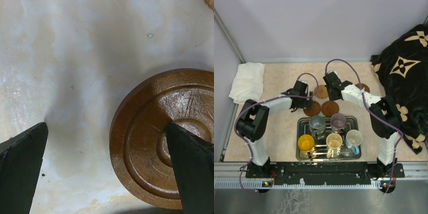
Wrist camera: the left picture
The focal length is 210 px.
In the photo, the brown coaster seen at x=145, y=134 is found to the right of the gripper.
